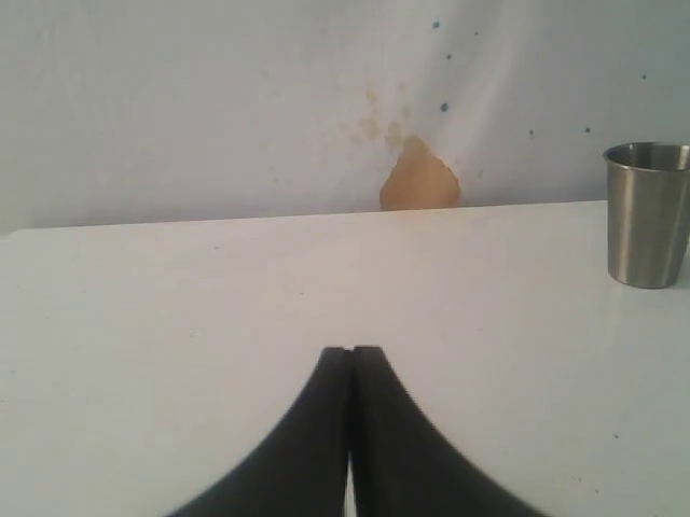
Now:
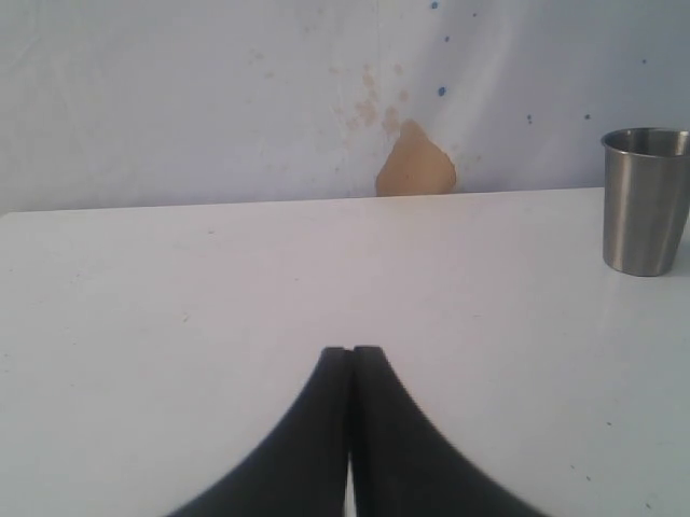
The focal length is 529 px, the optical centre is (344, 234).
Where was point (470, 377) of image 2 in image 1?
[478, 391]
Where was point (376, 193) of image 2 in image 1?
[380, 207]
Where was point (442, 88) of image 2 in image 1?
[444, 105]
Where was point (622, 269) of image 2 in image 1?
[627, 281]
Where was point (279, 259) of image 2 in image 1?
[285, 273]
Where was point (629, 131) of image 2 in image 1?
[631, 146]
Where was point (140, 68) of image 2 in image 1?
[147, 86]
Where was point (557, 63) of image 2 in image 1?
[558, 78]
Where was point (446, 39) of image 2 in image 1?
[449, 56]
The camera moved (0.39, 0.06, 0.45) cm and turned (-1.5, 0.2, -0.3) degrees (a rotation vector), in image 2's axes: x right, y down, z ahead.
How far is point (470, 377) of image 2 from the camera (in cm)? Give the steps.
Same point in image 1: (478, 391)
Lens distortion: small
With the camera's turn undone = (478, 391) rotated by (1.5, -0.2, 0.3) degrees = (474, 377)
Shift in x = 474 − 470 = 4 px, too small to triangulate
Estimated depth ≈ 38.7 cm
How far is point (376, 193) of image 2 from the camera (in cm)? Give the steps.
Same point in image 1: (380, 207)
Lens distortion: small
With the camera's turn undone = (380, 207) rotated by (1.5, -0.2, 0.3) degrees = (378, 193)
Shift in x = 378 − 376 = 2 px, too small to triangulate
Estimated depth ≈ 77.7 cm
